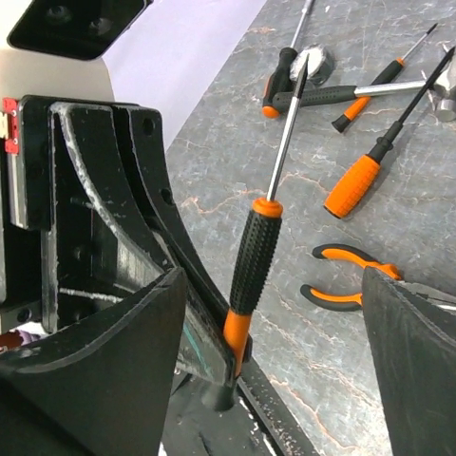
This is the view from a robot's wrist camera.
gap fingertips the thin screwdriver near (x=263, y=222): 0.8 in.
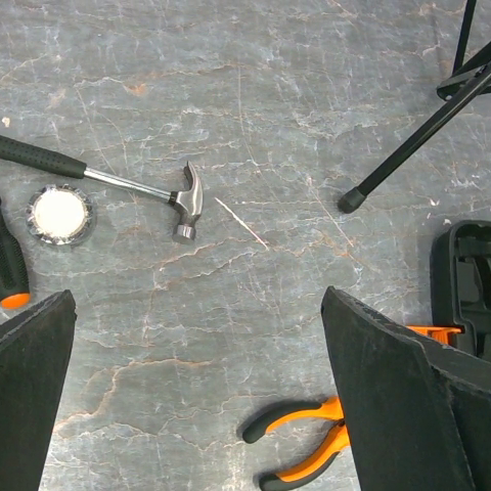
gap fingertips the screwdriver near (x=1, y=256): 9.3 in.
